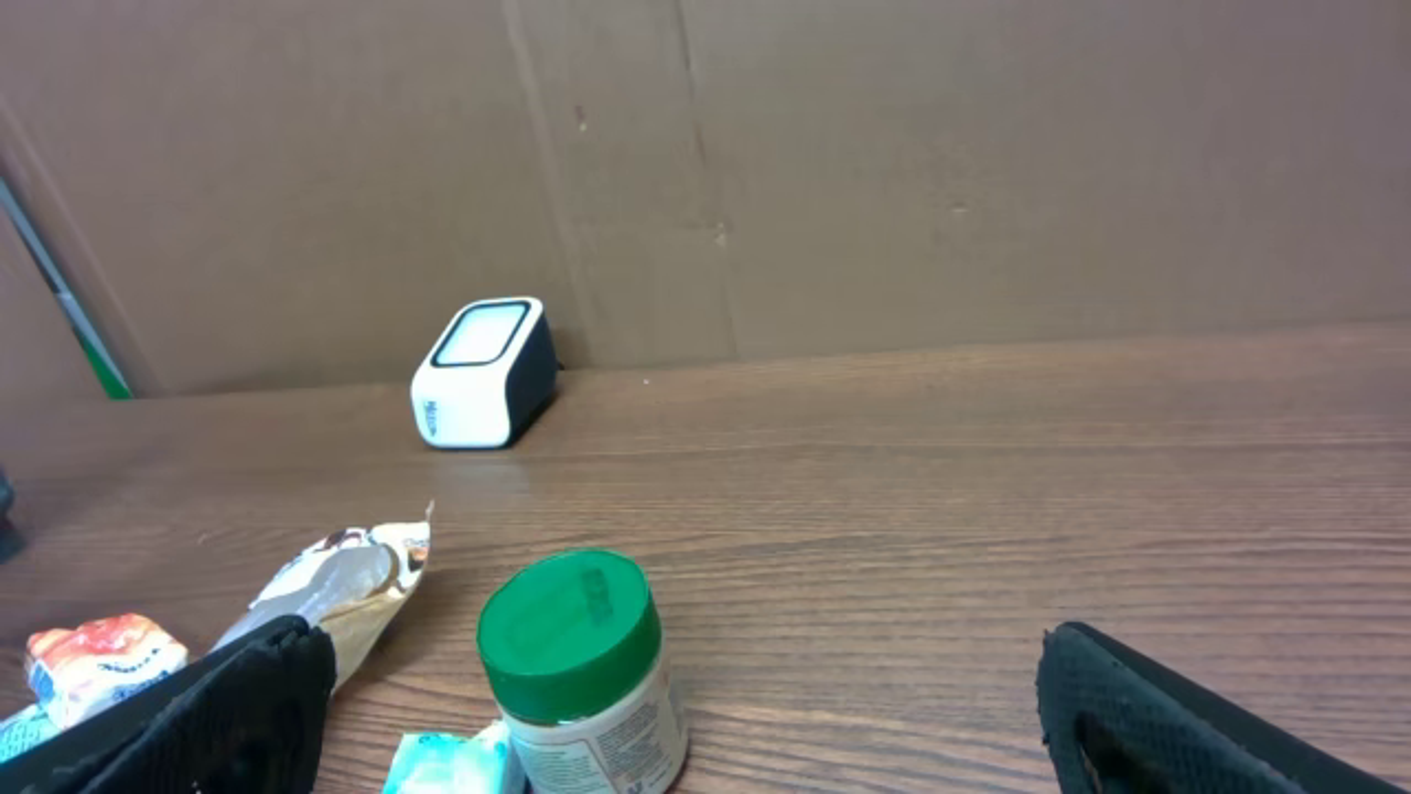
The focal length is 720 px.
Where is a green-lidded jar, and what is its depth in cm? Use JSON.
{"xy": [569, 625], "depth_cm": 25.5}
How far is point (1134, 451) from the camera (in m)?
0.43
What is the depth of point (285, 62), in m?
0.64
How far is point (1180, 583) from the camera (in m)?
0.33
